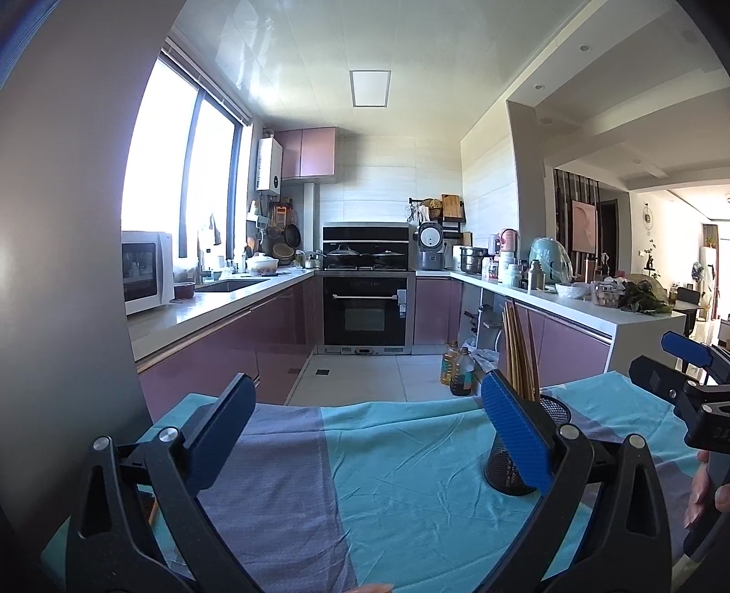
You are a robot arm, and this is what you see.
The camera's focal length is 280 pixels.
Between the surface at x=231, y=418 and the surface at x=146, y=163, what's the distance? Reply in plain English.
The segment joining the surface at x=231, y=418 and the surface at x=146, y=163 has a length of 65.3 inches.
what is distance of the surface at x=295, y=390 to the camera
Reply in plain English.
The surface at x=295, y=390 appears at a camera distance of 74.9 inches.
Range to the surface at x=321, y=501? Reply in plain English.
The surface at x=321, y=501 lies at roughly 9.5 inches from the camera.
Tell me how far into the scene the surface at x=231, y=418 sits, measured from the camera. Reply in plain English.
The camera's distance to the surface at x=231, y=418 comes out to 3.4 inches.
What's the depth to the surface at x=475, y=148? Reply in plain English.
Along the camera's viewing axis, the surface at x=475, y=148 is 94.7 inches out.
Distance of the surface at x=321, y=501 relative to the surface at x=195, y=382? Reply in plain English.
The vector from the surface at x=195, y=382 to the surface at x=321, y=501 has a length of 24.0 inches.
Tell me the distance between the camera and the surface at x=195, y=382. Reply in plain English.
The camera's distance to the surface at x=195, y=382 comes out to 26.0 inches.
